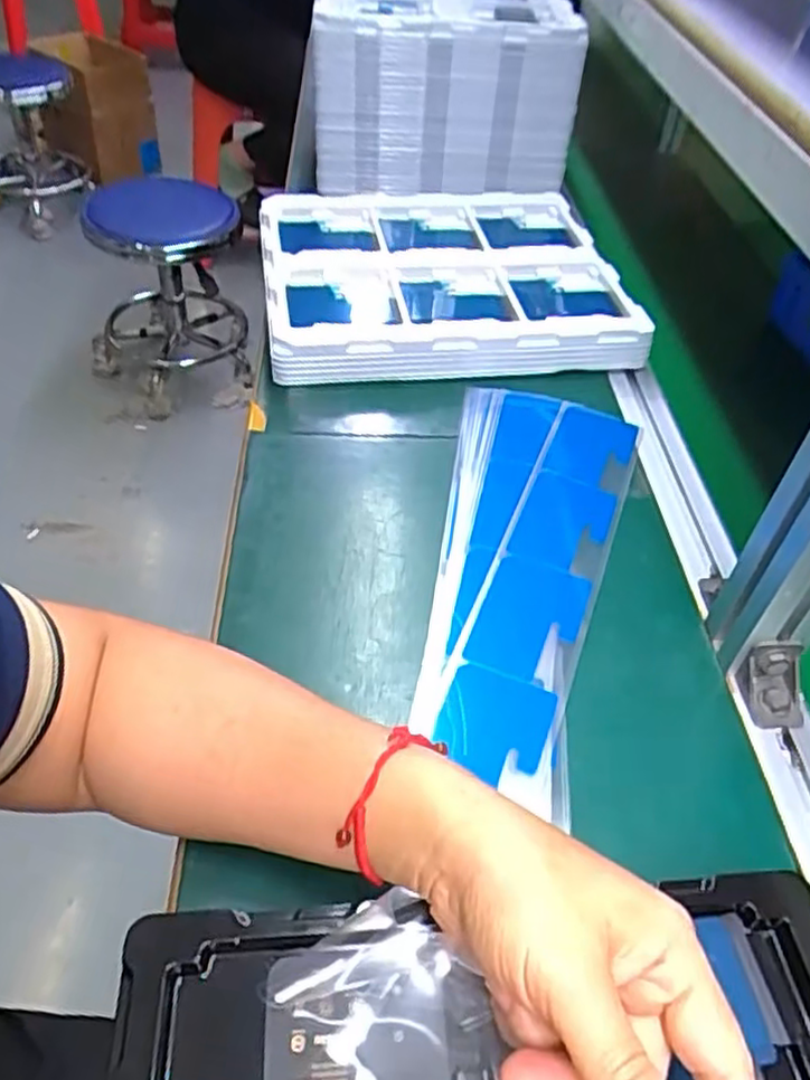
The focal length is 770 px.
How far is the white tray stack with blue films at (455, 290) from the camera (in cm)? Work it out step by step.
Opposite edges: (266, 329), (645, 312)
Actual size ~ 36.2 cm
Apparent size = sqrt((645 - 266)**2 + (329 - 312)**2) = 379 px
Depth = focal length * actual size / apparent size = 770 * 36.2 / 379 = 73.5 cm
